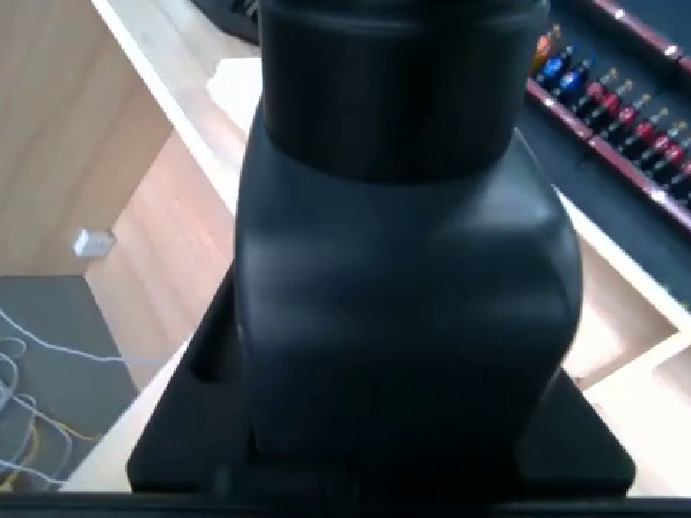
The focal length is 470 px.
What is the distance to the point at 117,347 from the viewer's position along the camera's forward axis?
1440 mm

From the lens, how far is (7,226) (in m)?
1.237

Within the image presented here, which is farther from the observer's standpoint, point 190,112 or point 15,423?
point 15,423

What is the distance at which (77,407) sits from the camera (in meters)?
1.231

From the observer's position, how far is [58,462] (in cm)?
111.0

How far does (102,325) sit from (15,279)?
0.944ft

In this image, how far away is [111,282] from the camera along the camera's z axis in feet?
5.165

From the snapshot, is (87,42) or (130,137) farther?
(130,137)

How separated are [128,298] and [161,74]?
45.68 inches

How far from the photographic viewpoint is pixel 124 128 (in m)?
1.211

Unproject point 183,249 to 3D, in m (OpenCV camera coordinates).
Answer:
(-0.468, -0.026, 1.354)

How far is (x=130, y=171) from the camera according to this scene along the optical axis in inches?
52.18

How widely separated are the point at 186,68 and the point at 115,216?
990mm

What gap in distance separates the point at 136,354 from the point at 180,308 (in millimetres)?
251

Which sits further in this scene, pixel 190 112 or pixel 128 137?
pixel 128 137

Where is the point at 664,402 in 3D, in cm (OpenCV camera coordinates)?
(44.7, 20.2, 69.4)

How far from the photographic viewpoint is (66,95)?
1.070m
